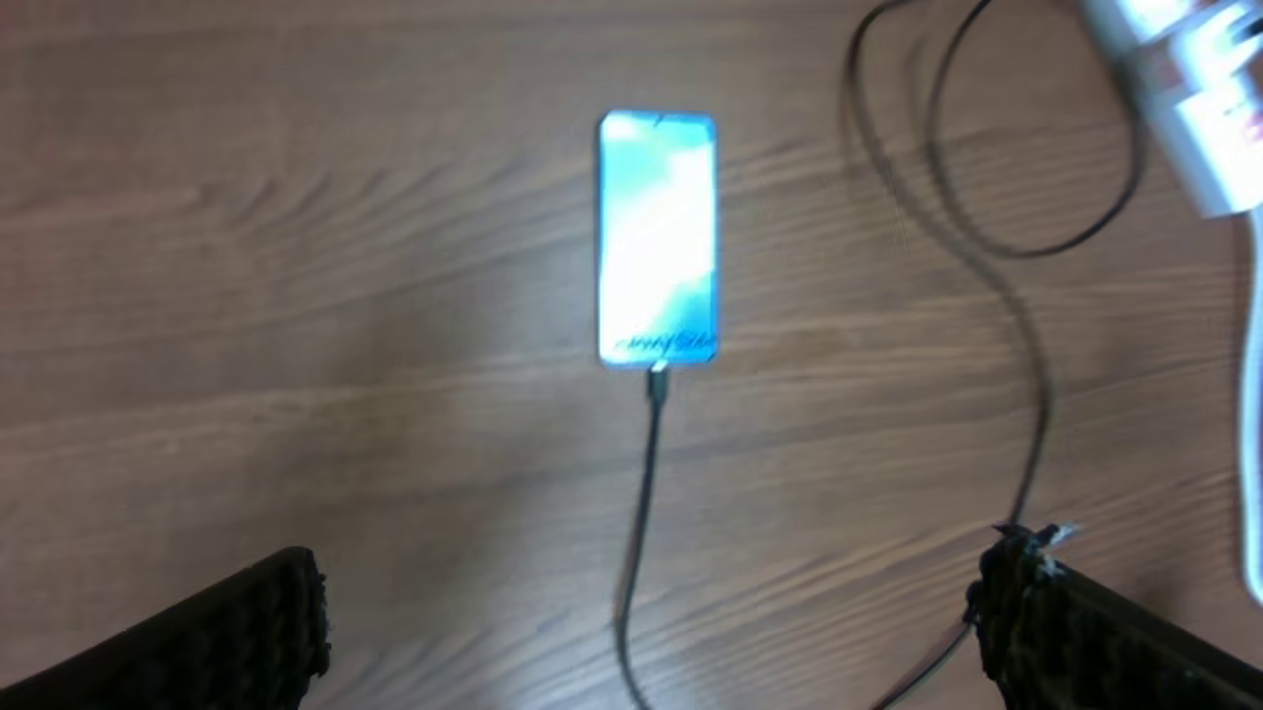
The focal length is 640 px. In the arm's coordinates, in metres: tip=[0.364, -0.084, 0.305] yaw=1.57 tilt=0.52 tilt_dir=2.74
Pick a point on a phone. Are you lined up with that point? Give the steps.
Phone: at (660, 164)
Where the gripper would land: (519, 421)
Error right in the image ~ 0.085 m
Error up in the image ~ 0.163 m
Image right, in the arm's axes = (cos(yaw), sin(yaw)) = (cos(1.57), sin(1.57)) = (0.001, 1.000)
Image up, in the arm's axes = (-sin(yaw), cos(yaw)) = (-1.000, 0.001)
Move = error right * image right + error up * image up = 0.085 * (0.001, 1.000) + 0.163 * (-1.000, 0.001) = (-0.163, 0.085) m
New position = tip + move = (0.364, -0.084) + (-0.163, 0.085) = (0.201, 0.001) m
Distance to move = sqrt((-0.163)**2 + 0.085**2) = 0.184 m
Lined up (within 0.02 m)? 0.184 >= 0.02, so no
